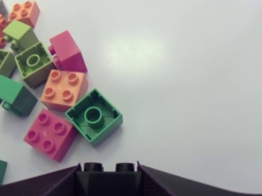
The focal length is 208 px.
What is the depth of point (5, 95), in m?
0.159
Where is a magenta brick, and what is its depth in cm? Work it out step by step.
Location: (50, 135)
Endpoints: (40, 152), (61, 118)
Apparent span = √((61 - 40)² + (152 - 118)²) = 40 px
Real span ≈ 3.0 cm
Depth = focal length · real span / apparent span = 208 · 3.0 / 40 = 15.6 cm
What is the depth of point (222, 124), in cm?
16.3
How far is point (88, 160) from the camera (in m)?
0.166
